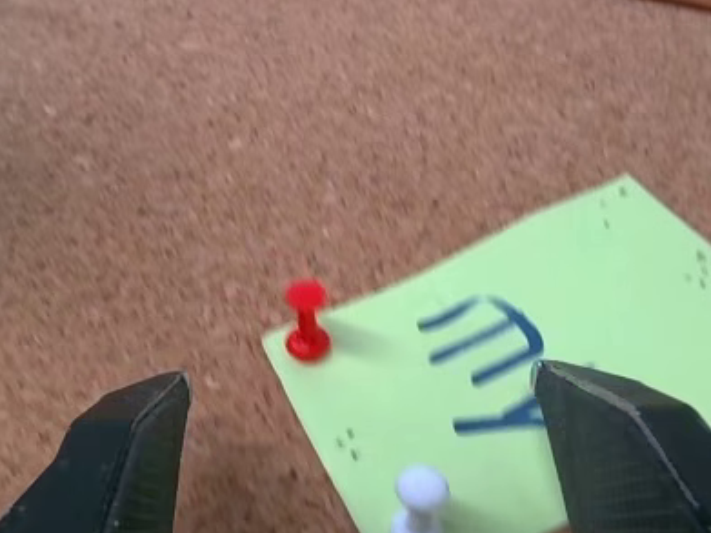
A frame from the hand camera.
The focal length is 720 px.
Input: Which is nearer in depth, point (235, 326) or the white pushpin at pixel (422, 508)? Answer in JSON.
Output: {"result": "white pushpin at pixel (422, 508)"}
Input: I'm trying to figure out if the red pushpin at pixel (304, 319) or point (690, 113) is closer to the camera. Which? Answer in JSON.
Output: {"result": "red pushpin at pixel (304, 319)"}
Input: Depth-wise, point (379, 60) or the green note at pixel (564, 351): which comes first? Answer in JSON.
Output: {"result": "green note at pixel (564, 351)"}
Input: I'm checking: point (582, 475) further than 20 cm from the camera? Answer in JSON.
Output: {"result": false}
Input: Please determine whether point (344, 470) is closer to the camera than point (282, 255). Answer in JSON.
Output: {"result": true}
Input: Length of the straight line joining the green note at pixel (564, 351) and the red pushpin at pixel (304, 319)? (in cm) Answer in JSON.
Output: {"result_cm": 4.3}
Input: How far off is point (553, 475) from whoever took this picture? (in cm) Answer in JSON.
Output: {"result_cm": 10.6}
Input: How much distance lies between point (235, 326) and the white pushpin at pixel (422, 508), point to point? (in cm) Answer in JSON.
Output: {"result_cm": 5.3}
